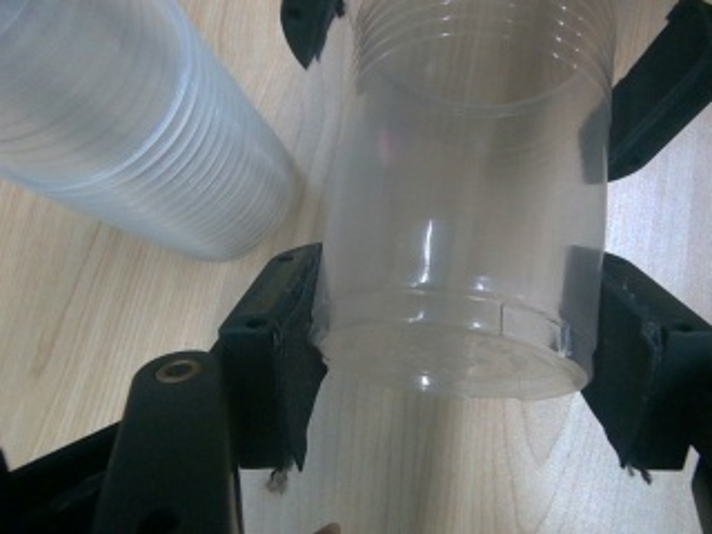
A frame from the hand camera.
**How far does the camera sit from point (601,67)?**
86 millimetres

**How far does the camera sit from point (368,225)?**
81 millimetres

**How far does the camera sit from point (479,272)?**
73 millimetres

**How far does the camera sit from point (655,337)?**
69 millimetres

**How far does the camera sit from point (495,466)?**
184 millimetres

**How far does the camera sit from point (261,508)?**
200 millimetres

